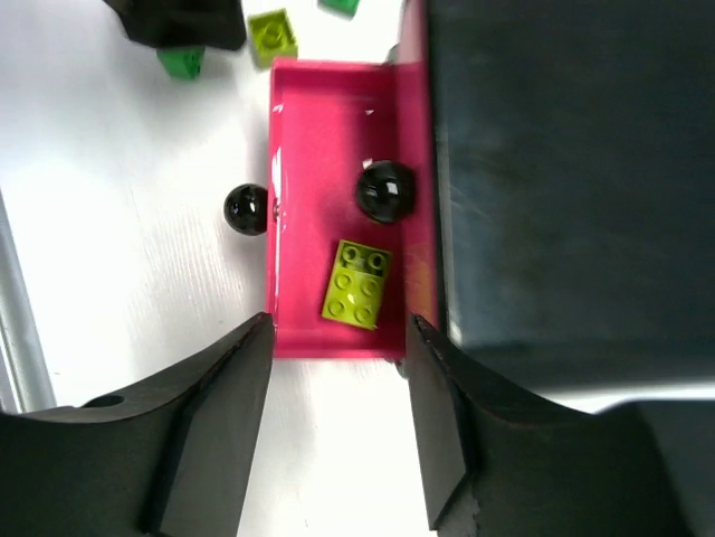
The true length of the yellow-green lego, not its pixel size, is 5 cm.
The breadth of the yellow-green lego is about 3 cm.
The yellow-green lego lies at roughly 26 cm from the camera.
